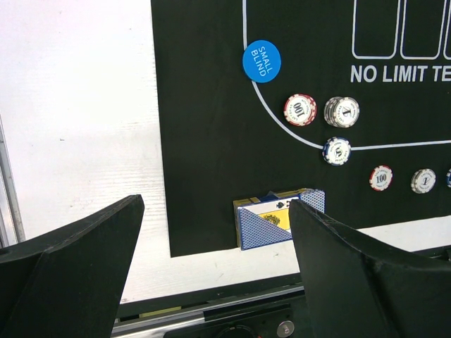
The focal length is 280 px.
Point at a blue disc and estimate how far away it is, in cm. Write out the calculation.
Pixel: (262, 61)
Edges: (261, 40), (261, 82)
Size in pixels = 82 − 40 = 42 px
Physical size ≈ 5.0 cm
Depth = focal length × physical size ÷ size in pixels = 280 × 5.0 ÷ 42 = 33.3 cm
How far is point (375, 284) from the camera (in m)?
0.066
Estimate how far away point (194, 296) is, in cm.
39.4
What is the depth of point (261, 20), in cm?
33.5
